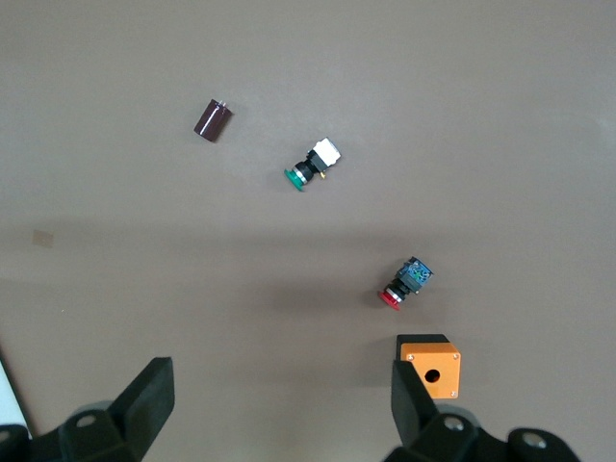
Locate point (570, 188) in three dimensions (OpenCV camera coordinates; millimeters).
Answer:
(384, -66, 545)

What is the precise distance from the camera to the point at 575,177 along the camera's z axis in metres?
0.542

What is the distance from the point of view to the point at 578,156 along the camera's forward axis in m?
0.538

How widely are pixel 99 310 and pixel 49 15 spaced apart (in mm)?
427

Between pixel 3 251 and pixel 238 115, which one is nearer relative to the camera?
pixel 238 115

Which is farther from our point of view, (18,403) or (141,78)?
(18,403)

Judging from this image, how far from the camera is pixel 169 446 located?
616mm

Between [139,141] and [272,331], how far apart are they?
0.346 metres

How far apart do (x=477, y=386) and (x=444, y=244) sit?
0.796ft

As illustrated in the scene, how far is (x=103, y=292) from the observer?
574 mm

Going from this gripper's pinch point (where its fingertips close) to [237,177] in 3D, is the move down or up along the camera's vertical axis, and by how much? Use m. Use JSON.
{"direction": "up", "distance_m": 0.140}

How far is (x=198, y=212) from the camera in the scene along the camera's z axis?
55.3 cm

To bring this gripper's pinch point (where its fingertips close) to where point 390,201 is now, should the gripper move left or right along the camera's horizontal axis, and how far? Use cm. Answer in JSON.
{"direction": "right", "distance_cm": 12.8}

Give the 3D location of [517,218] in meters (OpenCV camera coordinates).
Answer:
(0.309, -0.022, 0.552)

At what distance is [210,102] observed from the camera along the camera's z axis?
20.05 inches

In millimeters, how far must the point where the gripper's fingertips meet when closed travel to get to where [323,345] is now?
440

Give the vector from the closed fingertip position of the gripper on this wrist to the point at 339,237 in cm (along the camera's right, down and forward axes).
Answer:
(5.4, -5.3, 39.5)

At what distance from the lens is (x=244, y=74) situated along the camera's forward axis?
52.1 centimetres

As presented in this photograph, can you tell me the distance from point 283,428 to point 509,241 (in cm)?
46.7

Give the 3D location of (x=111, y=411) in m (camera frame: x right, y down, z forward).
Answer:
(-0.061, 0.055, 0.114)

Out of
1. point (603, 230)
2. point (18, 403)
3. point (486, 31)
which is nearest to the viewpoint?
point (486, 31)

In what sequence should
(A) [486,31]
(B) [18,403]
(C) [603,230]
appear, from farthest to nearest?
1. (B) [18,403]
2. (C) [603,230]
3. (A) [486,31]

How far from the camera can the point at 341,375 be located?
595 millimetres

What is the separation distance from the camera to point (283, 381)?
59.7 cm

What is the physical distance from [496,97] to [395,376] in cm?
51.1

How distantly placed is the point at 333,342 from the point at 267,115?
35.7 cm
